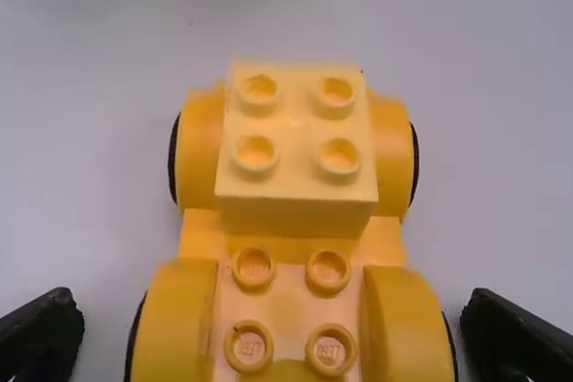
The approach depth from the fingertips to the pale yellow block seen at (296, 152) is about 0.6 centimetres.
